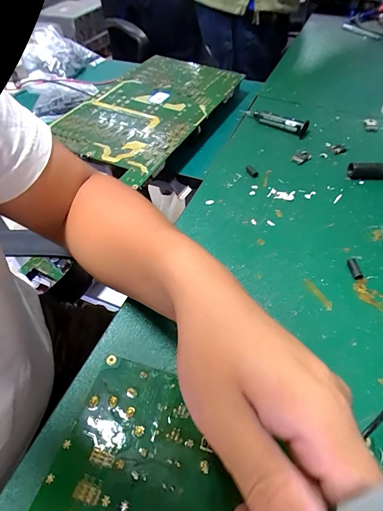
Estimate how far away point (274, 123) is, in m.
0.498
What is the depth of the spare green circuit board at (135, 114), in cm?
49.9
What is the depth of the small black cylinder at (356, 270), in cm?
32.7
